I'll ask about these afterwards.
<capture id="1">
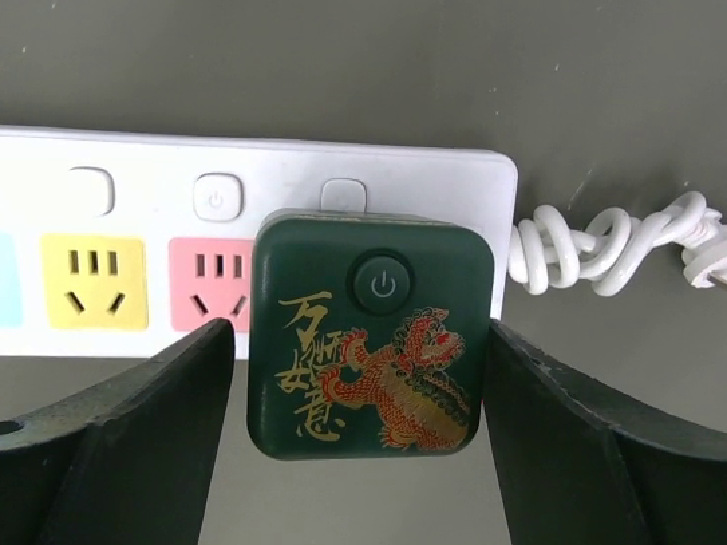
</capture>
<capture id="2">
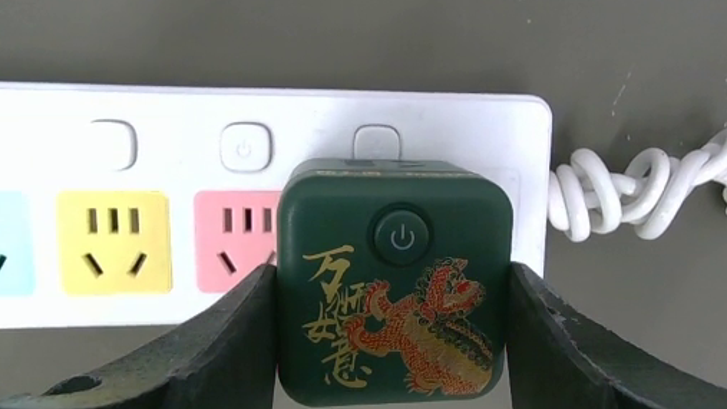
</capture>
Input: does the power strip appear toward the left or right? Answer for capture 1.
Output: Left.
